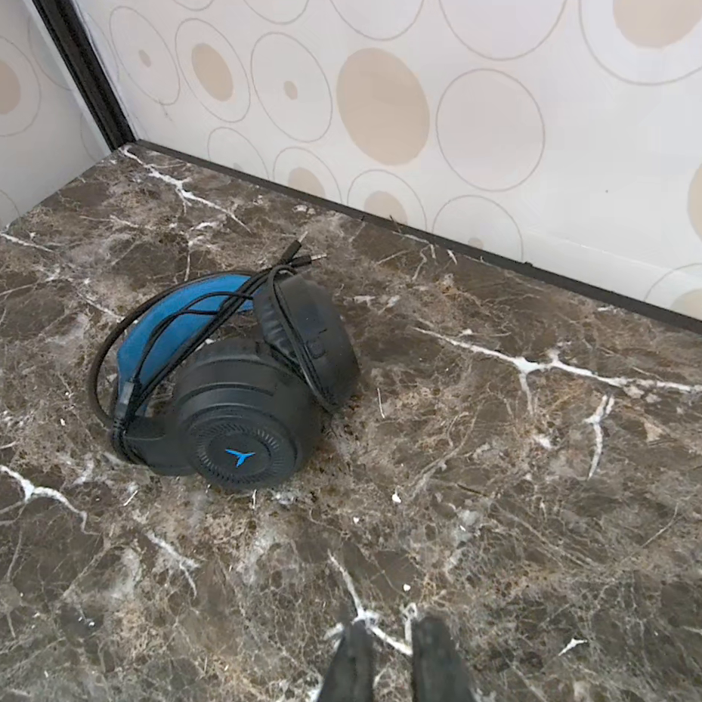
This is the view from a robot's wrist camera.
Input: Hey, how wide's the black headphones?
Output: Approximately 17.2 centimetres.
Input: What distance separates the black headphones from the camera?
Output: Approximately 31.0 centimetres.
